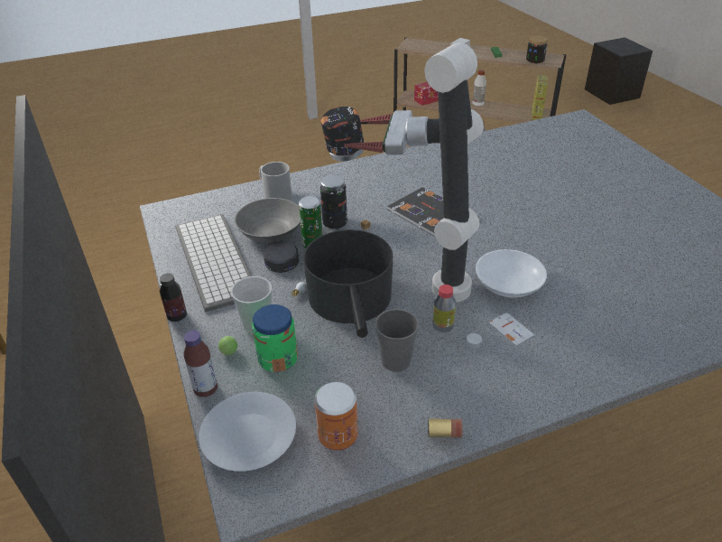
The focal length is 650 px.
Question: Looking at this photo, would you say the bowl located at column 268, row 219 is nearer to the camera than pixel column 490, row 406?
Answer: No

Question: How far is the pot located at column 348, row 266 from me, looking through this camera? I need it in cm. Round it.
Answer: 158 centimeters

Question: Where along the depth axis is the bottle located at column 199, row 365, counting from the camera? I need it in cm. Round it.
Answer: 122 centimeters

